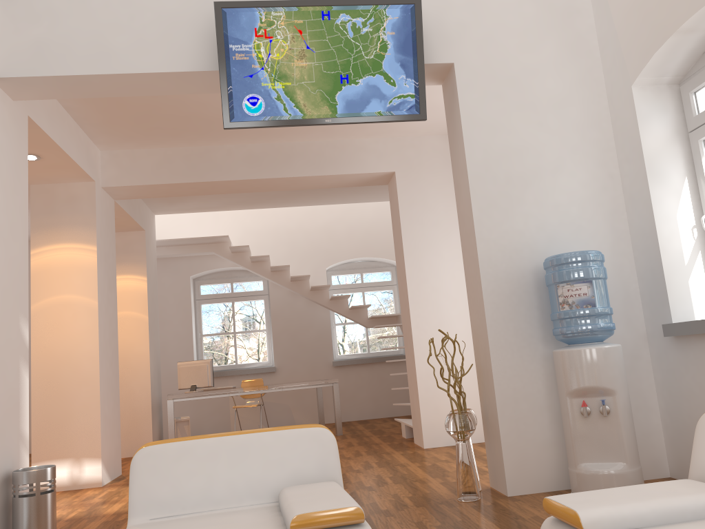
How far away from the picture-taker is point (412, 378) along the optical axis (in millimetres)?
6678

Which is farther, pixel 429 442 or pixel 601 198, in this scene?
pixel 429 442

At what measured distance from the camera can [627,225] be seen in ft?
14.2

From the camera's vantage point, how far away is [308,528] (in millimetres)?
2127

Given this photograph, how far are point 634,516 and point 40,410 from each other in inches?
218

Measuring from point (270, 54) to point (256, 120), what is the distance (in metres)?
0.45

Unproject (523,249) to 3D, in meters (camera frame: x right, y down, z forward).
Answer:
(1.18, -0.10, 4.21)

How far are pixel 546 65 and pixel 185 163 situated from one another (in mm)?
3858

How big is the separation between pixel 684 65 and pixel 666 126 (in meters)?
0.40

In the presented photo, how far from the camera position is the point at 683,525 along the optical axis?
182cm

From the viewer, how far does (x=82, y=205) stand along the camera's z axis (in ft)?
20.3

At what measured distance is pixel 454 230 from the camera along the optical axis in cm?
675

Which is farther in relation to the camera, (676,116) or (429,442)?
(429,442)

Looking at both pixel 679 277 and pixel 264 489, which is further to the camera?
pixel 679 277

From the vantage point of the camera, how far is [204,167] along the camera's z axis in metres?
6.58

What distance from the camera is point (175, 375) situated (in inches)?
393

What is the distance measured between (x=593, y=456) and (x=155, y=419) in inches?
245

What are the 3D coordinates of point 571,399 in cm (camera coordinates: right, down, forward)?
(134, 82, 373)

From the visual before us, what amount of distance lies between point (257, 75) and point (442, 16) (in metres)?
1.45

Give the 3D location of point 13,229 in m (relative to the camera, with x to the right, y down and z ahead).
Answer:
(-2.34, -0.24, 4.22)

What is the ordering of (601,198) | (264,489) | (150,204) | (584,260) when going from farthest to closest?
(150,204)
(601,198)
(584,260)
(264,489)

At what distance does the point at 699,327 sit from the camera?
3557 mm

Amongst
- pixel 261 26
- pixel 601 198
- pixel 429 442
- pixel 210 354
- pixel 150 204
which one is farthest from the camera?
pixel 210 354
